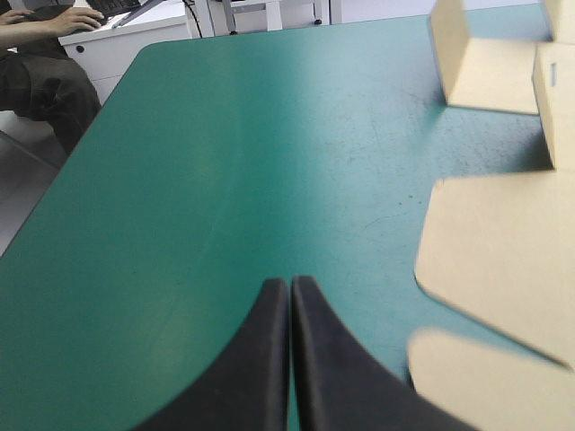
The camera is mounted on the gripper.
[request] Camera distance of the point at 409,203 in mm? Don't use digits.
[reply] three hundred eighty-seven millimetres
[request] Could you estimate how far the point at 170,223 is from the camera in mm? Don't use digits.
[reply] four hundred nine millimetres
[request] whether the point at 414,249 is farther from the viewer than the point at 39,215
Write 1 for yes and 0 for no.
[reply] 0
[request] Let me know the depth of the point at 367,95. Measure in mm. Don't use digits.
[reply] five hundred thirty-eight millimetres
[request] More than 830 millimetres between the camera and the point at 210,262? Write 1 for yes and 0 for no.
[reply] 0
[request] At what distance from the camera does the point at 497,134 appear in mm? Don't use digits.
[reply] four hundred forty-seven millimetres
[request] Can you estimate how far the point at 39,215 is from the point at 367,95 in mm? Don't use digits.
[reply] three hundred eighty-two millimetres
